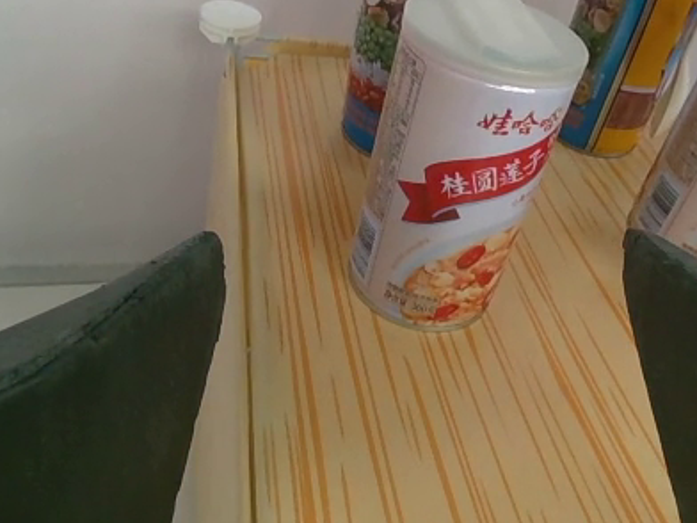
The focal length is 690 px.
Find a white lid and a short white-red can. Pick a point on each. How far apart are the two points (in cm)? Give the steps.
White lid: pixel (475, 29), depth ≈ 22.9 cm
Short white-red can: pixel (488, 70), depth ≈ 21.7 cm
Gap in the image plane ≈ 1.6 cm
Depth gap = 22.9 - 21.7 = 1.2 cm
Straight-line distance = sqrt(gap in the image plane^2 + depth gap^2) = sqrt(1.6^2 + 1.2^2) = 2.0 cm
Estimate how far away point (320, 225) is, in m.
0.315
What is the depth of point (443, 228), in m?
0.250
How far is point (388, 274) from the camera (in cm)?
26.8
